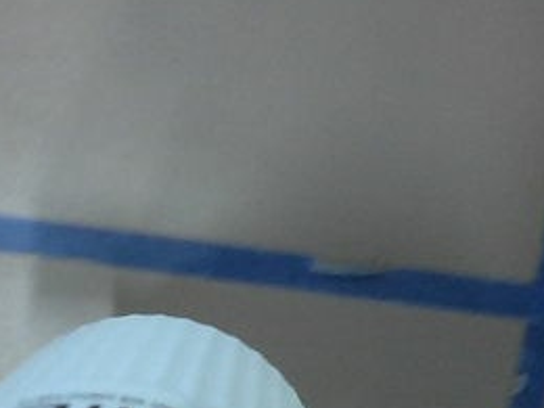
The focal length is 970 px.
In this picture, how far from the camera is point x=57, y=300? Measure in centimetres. Around 27.9 cm.
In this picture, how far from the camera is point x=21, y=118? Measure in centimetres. Around 27.5 cm.
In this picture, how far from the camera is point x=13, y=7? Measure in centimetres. Around 27.2 cm.
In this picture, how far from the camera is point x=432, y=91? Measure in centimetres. Around 27.0 cm.
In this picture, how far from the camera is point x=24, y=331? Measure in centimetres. Around 28.0 cm.
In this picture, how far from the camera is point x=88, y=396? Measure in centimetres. Around 13.7 cm.
